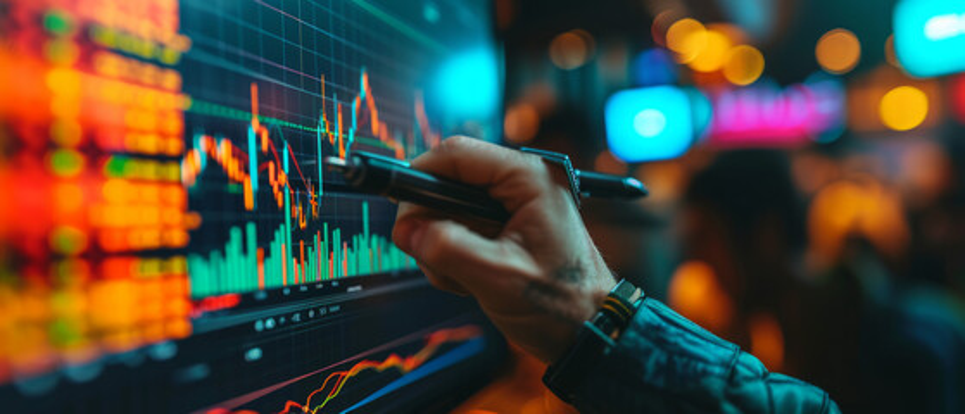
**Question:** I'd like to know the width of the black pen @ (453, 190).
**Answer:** Approx. 1.2 centimetres.

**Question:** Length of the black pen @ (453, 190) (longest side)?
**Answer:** Approx. 13.7 centimetres.

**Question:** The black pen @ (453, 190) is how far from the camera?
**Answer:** Approx. 29.2 centimetres.

